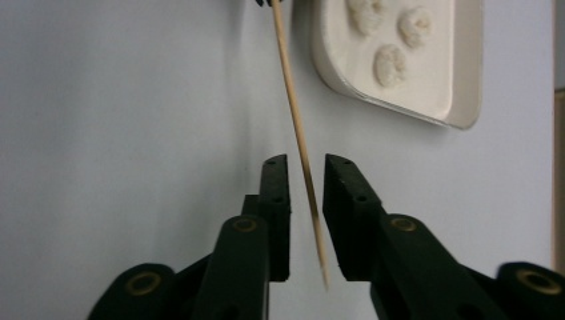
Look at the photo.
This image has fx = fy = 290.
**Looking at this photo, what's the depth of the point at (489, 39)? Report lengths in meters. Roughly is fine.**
0.26

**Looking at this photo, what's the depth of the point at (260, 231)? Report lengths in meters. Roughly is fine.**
0.07

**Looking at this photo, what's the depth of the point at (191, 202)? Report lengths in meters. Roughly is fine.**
0.11

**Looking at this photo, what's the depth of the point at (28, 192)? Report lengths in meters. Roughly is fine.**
0.08

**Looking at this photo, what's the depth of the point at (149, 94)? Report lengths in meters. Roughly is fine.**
0.10

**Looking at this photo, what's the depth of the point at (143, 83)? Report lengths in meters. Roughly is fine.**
0.10

